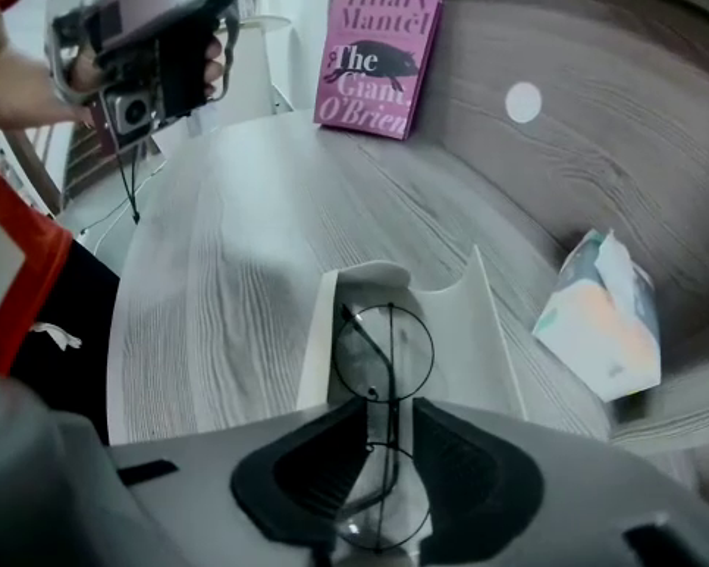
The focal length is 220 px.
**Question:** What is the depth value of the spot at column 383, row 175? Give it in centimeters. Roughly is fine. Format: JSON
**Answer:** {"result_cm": 26}

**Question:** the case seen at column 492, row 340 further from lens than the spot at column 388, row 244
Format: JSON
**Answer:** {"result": false}

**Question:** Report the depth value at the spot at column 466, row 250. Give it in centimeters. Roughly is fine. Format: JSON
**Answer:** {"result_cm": 18}

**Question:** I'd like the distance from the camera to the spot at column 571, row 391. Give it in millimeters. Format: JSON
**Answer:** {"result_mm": 103}

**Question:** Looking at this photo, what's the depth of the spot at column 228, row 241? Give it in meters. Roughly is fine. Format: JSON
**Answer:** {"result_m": 0.20}

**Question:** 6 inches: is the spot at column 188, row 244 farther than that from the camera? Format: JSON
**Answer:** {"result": true}

